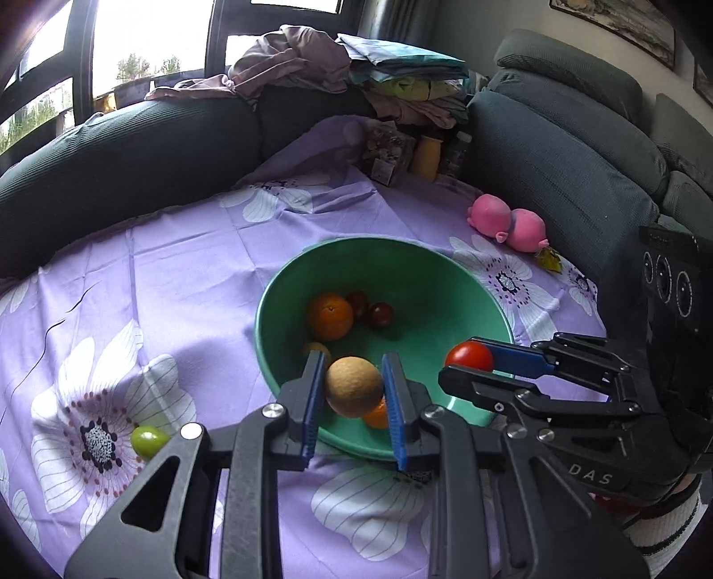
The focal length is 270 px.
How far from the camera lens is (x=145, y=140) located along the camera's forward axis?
317 mm

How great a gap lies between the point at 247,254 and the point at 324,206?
0.156m

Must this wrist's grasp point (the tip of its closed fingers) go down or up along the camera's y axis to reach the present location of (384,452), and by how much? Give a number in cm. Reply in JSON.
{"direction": "down", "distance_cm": 5.1}

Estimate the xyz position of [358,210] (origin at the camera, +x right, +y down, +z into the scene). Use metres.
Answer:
(0.000, -0.132, 0.430)

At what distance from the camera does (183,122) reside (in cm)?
35.1

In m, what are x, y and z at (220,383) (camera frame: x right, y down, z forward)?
(-0.109, 0.073, 0.189)

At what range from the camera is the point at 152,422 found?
15.9 centimetres

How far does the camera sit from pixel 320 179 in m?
0.507

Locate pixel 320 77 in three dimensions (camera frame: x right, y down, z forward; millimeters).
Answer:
(-79, -450, 440)

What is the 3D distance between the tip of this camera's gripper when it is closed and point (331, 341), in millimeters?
130

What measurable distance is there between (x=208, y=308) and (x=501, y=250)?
0.498 metres

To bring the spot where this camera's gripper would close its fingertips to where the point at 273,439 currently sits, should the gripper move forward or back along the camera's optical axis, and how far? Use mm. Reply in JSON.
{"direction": "back", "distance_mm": 62}

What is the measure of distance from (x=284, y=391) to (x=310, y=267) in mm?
162

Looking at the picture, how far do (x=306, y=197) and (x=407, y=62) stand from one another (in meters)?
0.379

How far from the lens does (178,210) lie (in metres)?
0.380

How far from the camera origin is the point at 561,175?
48.8cm

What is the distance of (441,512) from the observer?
0.142 feet

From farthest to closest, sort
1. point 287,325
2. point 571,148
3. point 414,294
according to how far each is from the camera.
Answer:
point 571,148 > point 414,294 > point 287,325

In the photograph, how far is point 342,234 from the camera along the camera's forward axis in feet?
1.155

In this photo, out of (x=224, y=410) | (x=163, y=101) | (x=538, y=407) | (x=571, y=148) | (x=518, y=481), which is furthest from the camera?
(x=571, y=148)

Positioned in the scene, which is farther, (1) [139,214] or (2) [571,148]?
(2) [571,148]

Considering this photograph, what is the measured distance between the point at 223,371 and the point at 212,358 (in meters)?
0.016

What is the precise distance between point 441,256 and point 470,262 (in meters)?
0.162

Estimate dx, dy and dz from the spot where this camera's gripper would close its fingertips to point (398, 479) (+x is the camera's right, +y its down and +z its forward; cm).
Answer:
(2.9, 9.6, 2.6)

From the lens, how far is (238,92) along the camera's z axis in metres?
0.397

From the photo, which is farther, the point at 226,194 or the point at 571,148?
the point at 571,148

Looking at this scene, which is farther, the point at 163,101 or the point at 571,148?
the point at 571,148
